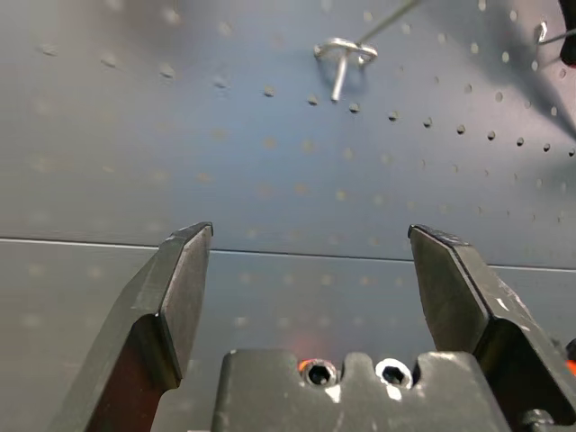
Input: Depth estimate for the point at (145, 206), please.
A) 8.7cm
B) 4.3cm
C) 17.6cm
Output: C) 17.6cm
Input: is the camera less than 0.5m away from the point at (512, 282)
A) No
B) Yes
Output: B) Yes
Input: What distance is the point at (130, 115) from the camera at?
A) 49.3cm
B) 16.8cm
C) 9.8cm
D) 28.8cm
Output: B) 16.8cm
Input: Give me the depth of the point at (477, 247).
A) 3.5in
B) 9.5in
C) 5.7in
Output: B) 9.5in
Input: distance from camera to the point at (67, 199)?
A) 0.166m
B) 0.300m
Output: A) 0.166m
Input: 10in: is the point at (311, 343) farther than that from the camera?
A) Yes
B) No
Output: B) No
